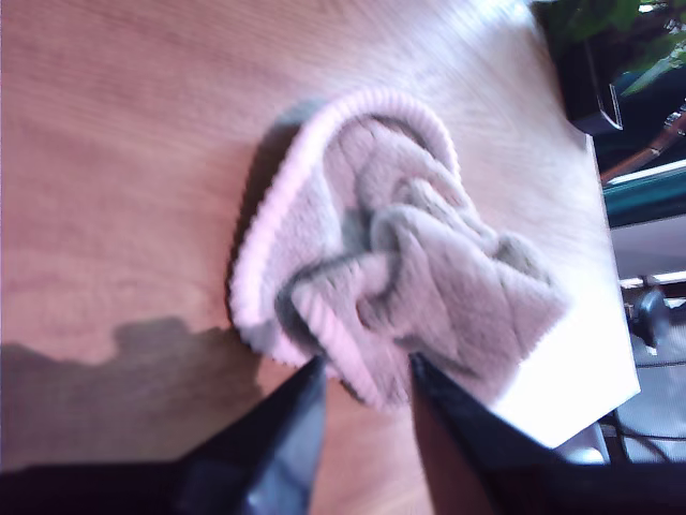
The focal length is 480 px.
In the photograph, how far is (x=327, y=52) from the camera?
25.5 centimetres

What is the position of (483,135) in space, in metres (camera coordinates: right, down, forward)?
(0.112, -0.107, 0.409)

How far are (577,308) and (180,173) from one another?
47.9 cm

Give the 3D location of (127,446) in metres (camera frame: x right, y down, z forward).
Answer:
(-0.065, 0.053, 0.141)

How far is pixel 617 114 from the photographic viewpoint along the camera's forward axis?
0.699m

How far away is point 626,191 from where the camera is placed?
4.800ft

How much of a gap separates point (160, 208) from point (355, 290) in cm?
7.5

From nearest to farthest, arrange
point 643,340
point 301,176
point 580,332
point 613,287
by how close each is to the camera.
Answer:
point 301,176, point 580,332, point 613,287, point 643,340

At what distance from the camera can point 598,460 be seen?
48.7 centimetres

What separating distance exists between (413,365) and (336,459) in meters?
0.103

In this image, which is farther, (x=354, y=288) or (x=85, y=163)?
(x=354, y=288)

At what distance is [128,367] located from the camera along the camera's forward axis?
145 millimetres

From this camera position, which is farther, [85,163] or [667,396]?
[667,396]

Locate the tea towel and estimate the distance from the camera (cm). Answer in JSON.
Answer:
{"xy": [397, 258], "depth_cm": 18.8}

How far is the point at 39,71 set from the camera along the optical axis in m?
0.141

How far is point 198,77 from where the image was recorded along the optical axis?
0.185m

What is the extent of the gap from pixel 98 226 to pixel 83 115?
35 mm

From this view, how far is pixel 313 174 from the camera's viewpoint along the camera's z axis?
20.2cm
